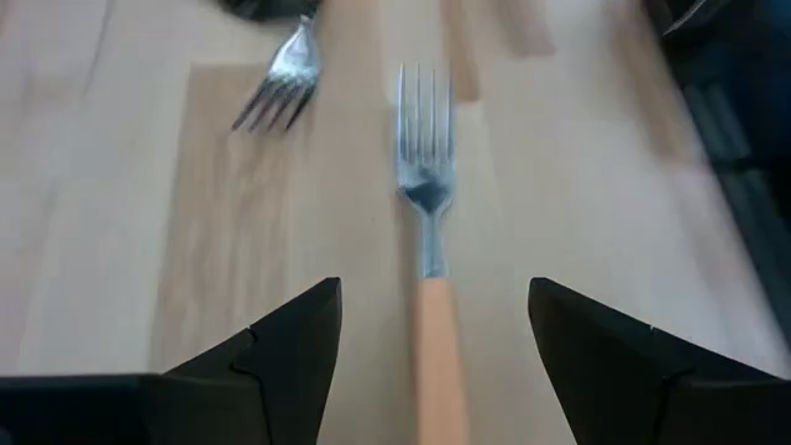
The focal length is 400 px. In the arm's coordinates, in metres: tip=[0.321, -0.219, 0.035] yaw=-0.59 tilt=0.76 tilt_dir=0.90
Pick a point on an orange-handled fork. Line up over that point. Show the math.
Orange-handled fork: pixel (429, 266)
Spot straight below the gripper: (421, 320)
Offset right in the image ~ 0.004 m
Offset up in the image ~ 0.021 m
Image right, in the arm's axes = (cos(yaw), sin(yaw)) = (cos(-0.59), sin(-0.59)) = (0.831, -0.556)
Image up, in the arm's axes = (-sin(yaw), cos(yaw)) = (0.556, 0.831)
Move = offset right * image right + offset up * image up = 0.004 * (0.831, -0.556) + 0.021 * (0.556, 0.831) = (0.015, 0.015) m
Target = tip + move = (0.321, -0.219) + (0.015, 0.015) = (0.336, -0.204) m
Length of the move = sqrt(0.015**2 + 0.015**2) = 0.021 m
Lined up to begin with (within 0.02 m)? 0.021 >= 0.02, so no
